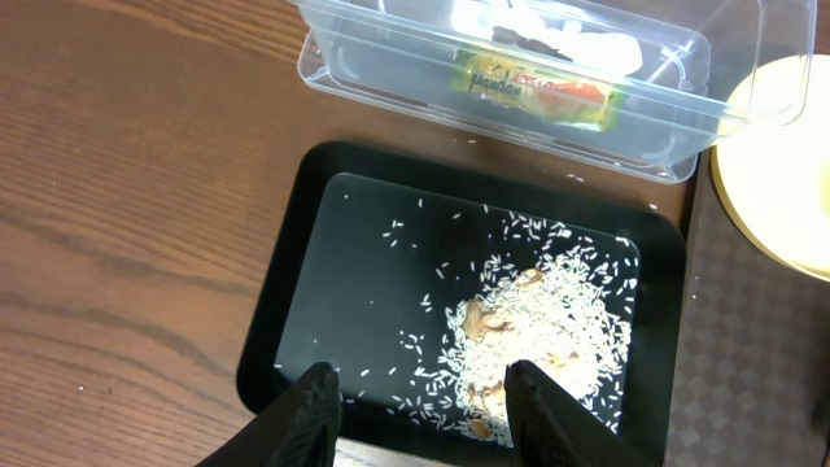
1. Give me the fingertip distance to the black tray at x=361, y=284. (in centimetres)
About 22cm.
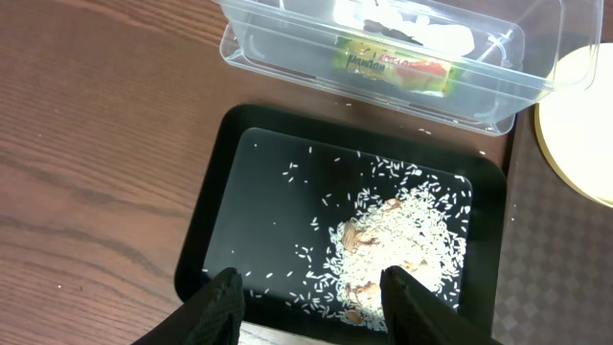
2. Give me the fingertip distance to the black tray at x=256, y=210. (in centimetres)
About 22cm.
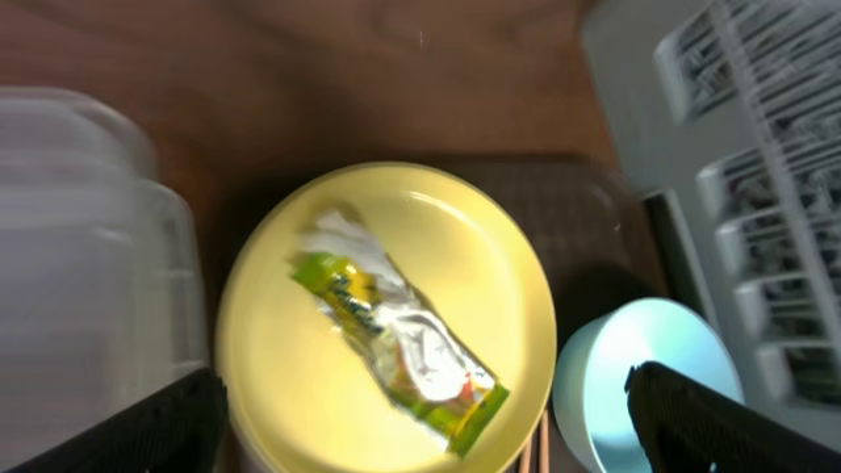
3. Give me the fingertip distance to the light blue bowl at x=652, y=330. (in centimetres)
About 24cm.
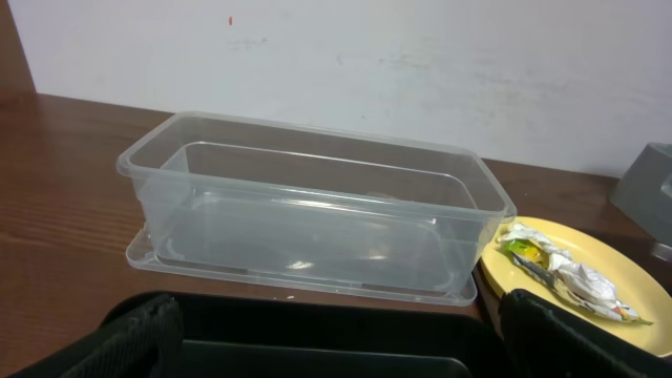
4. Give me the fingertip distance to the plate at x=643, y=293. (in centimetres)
About 40cm.
